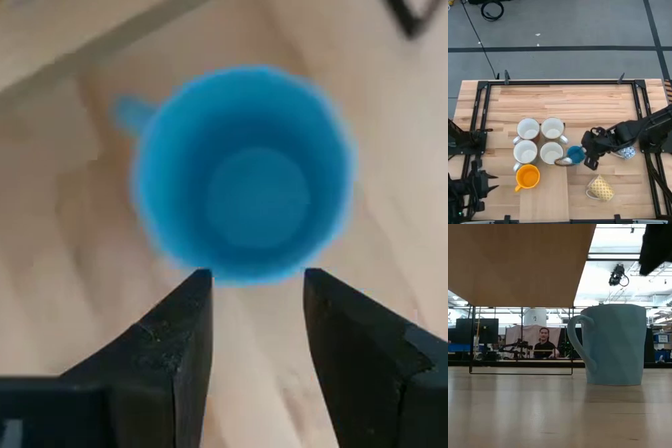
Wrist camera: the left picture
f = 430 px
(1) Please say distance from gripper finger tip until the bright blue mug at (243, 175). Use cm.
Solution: 16.2 centimeters.
